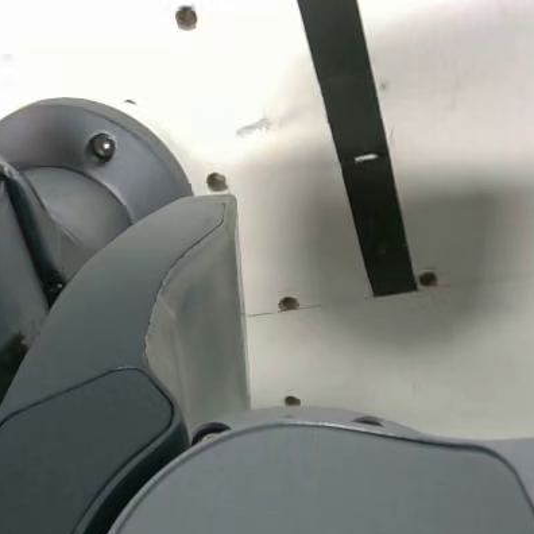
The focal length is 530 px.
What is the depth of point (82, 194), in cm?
20.8
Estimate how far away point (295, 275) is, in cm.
24.6
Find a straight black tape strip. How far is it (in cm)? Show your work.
Pixel: (349, 115)
Edges: (328, 120), (379, 109)
Size in the image = sqrt((379 - 328)^2 + (120 - 109)^2) = 52 px
Actual size ≈ 1.9 cm
Distance = focal length * actual size / size in the image = 530 * 1.9 / 52 = 19.4 cm
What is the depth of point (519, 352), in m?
0.247
